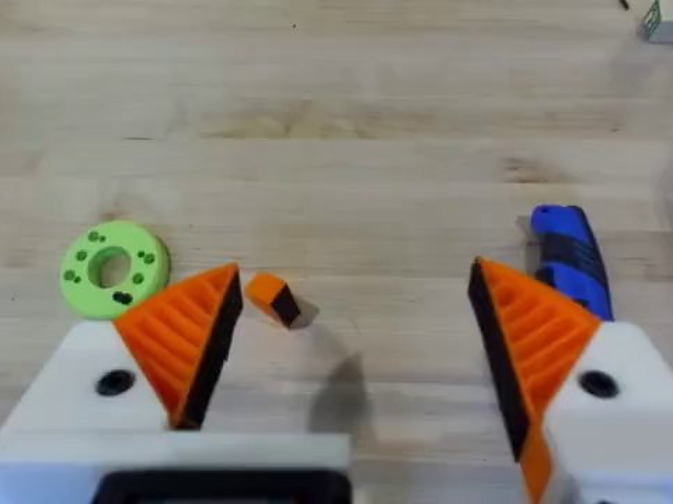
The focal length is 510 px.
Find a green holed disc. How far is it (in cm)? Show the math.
Position in the image: (118, 237)
Opposite edges: (64, 299), (155, 238)
Span in the image = sqrt((155 - 64)^2 + (299 - 238)^2) = 110 px
Real span: about 8.9 cm
Distance from the camera = focal length * real span / span in the image = 510 * 8.9 / 110 = 41.3 cm
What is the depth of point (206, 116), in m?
0.51
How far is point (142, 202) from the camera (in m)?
0.48
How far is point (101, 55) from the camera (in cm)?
54.6
